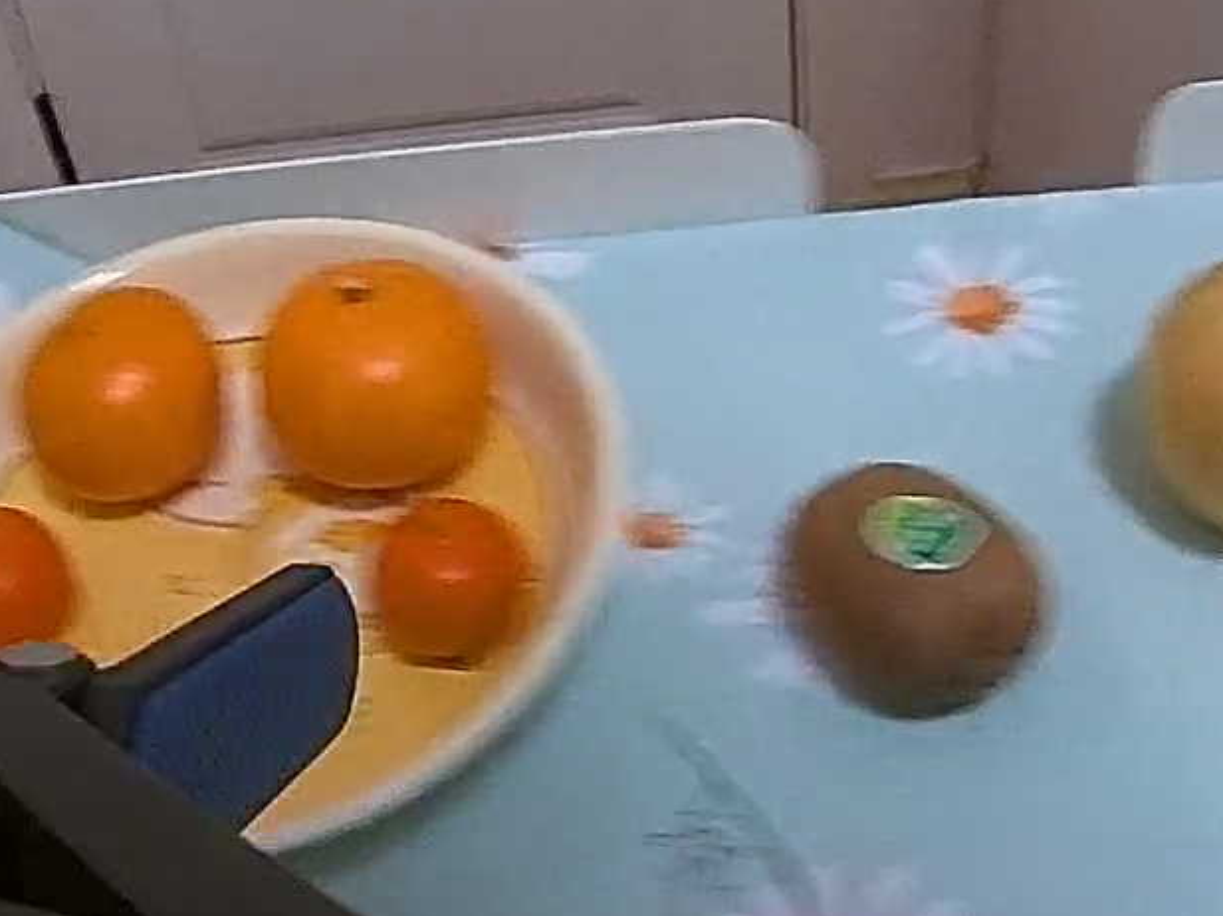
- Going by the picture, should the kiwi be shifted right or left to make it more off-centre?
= right
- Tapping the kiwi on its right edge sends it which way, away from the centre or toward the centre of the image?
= toward the centre
